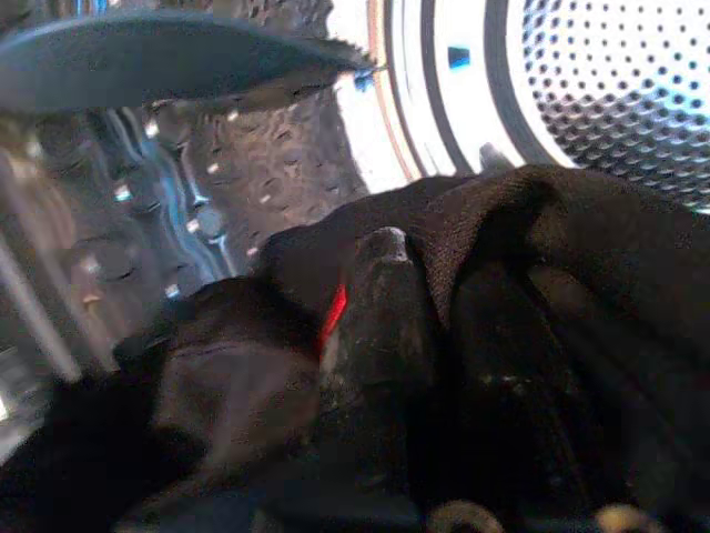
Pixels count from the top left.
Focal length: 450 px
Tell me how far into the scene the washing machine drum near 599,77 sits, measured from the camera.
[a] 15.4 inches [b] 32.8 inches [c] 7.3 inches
a
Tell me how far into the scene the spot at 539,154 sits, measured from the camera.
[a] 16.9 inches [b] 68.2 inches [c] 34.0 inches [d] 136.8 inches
a
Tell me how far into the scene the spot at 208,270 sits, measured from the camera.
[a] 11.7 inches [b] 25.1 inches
a
